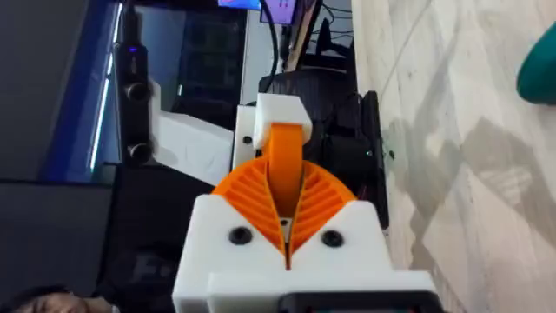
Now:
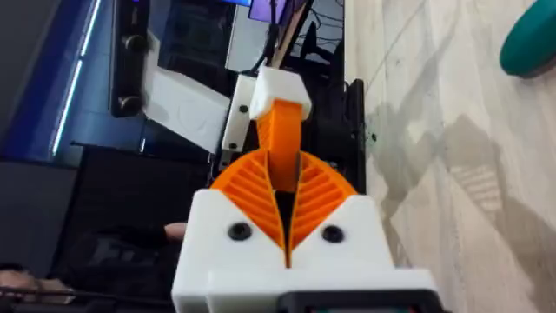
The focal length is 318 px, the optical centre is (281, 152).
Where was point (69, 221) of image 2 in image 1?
[109, 237]
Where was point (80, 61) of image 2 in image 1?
[107, 80]
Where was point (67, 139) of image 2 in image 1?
[100, 159]
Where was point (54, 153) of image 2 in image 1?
[91, 173]
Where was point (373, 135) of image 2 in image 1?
[391, 152]
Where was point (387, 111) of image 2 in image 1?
[403, 127]
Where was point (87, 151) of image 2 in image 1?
[119, 171]
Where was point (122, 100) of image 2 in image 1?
[130, 148]
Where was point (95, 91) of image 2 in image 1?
hidden
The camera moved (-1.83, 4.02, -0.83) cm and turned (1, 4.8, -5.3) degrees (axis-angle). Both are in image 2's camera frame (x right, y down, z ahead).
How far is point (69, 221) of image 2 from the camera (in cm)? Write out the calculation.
In image 1: (109, 237)
Lens distortion: small
Corrected for the turn = (109, 237) rotated by (-1, -4.8, 5.3) degrees = (64, 229)
Shift in y = 229 - 221 = 8 px, too small to triangulate
Depth by eye ~ 155.1 cm
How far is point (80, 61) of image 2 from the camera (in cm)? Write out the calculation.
In image 1: (107, 80)
Lens distortion: small
Corrected for the turn = (107, 80) rotated by (-1, -4.8, 5.3) degrees = (79, 65)
Shift in y = 65 - 61 = 4 px, too small to triangulate
Depth by eye ~ 248.8 cm
